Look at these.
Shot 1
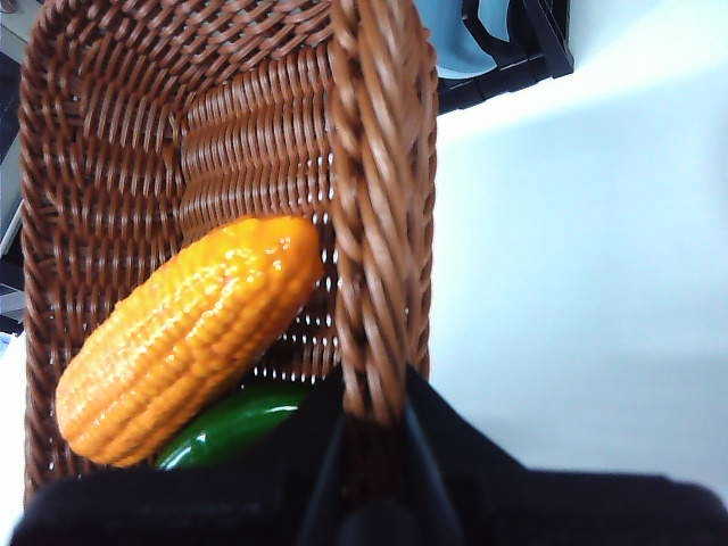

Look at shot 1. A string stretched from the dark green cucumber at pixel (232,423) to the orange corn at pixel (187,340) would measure 3.0 cm.
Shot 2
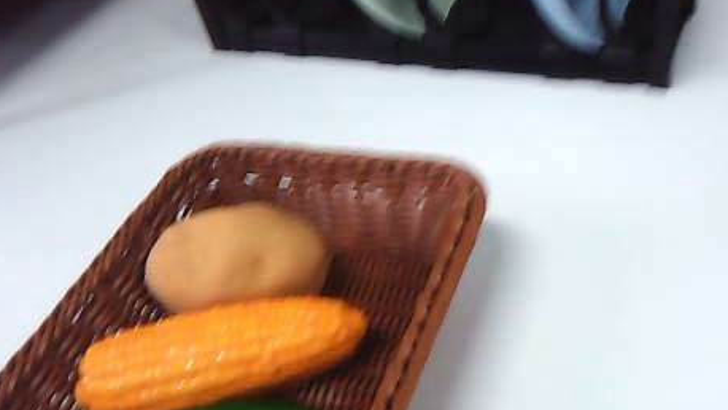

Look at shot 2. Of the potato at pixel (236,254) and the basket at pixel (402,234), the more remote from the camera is the basket.
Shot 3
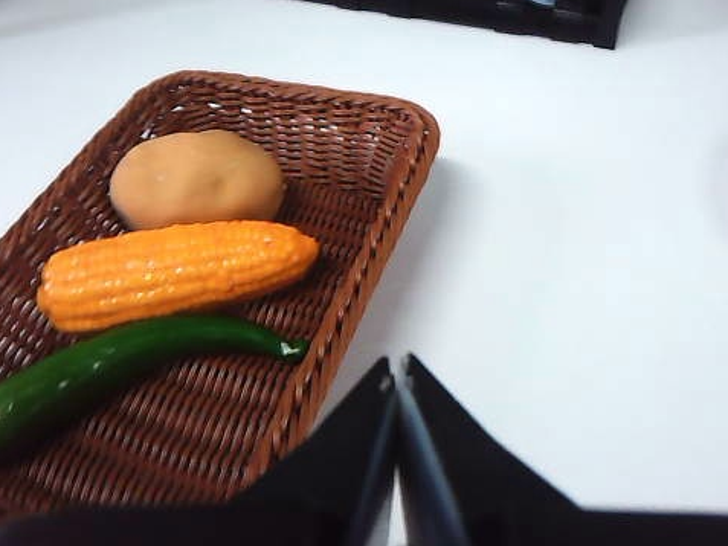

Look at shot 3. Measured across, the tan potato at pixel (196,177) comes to 4.8 cm.
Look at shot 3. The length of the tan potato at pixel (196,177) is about 9.0 cm.
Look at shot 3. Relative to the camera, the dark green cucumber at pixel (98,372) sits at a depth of 32.2 cm.
